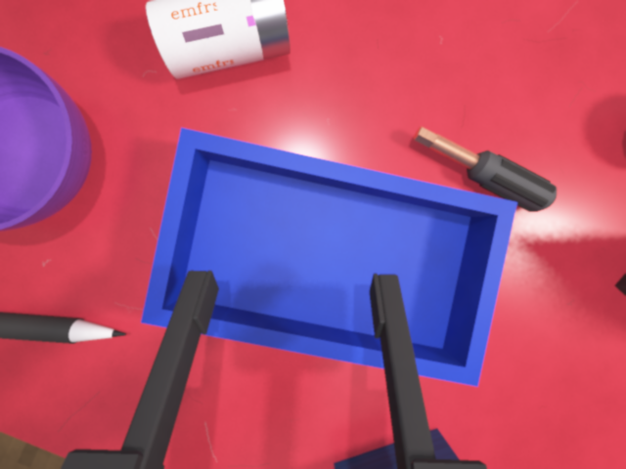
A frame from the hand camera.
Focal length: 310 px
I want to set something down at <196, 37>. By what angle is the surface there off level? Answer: 36°
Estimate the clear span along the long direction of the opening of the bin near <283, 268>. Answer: 15 cm
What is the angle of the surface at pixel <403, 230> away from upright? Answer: 90°
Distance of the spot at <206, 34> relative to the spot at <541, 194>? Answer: 18 cm
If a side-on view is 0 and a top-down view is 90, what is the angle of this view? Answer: 87°
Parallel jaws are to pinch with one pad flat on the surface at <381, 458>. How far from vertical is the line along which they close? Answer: 90°
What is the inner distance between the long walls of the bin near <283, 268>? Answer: 7 cm
